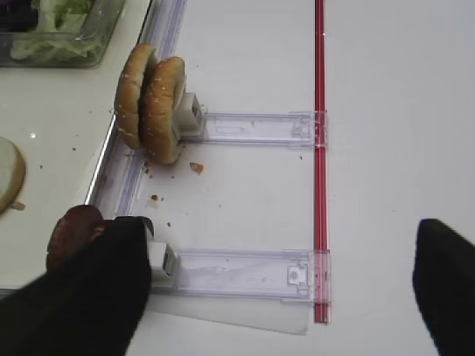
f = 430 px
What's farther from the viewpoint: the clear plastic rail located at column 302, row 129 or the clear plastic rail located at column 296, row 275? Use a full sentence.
As for the clear plastic rail located at column 302, row 129 and the clear plastic rail located at column 296, row 275, the farther away is the clear plastic rail located at column 302, row 129.

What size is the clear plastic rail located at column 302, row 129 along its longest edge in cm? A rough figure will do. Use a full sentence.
In real life, the clear plastic rail located at column 302, row 129 is about 11 centimeters long.

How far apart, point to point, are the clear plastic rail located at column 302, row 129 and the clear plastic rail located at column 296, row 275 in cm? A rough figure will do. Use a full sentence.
In the real scene, the clear plastic rail located at column 302, row 129 and the clear plastic rail located at column 296, row 275 are separated by 14 centimeters, point to point.

